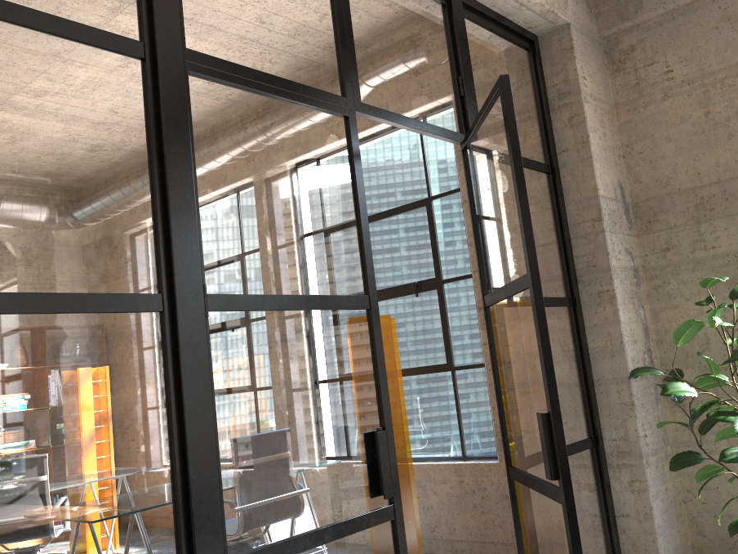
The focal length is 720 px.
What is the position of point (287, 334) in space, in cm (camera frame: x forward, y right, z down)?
(238, -27, 19)

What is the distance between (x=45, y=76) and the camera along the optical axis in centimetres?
191

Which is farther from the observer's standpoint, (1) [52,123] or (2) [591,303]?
(2) [591,303]

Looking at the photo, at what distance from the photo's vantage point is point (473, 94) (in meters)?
3.51

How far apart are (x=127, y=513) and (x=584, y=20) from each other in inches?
145

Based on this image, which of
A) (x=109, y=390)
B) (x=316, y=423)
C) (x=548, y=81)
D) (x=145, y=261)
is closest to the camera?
(x=109, y=390)

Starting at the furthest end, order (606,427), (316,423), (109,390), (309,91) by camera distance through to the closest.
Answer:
(606,427), (309,91), (316,423), (109,390)

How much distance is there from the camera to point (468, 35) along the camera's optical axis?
12.0 ft

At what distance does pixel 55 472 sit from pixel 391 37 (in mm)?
2217

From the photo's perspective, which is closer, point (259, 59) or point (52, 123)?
point (52, 123)

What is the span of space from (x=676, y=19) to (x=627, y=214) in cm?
115

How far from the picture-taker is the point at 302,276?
2.48 m

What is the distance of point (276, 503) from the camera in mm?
2228

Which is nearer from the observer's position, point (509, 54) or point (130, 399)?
point (130, 399)

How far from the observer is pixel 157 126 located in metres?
2.13

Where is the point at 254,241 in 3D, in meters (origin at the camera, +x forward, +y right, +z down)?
(2.35, -0.37, -0.12)

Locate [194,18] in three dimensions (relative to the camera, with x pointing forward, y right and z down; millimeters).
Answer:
(2324, -561, -832)

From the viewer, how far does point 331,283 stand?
102 inches

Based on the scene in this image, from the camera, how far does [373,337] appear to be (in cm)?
269

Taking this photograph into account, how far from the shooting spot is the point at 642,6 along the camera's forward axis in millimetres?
4181

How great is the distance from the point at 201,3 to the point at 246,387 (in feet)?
4.10

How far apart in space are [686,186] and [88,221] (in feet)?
10.9

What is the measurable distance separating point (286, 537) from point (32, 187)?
1.25 metres
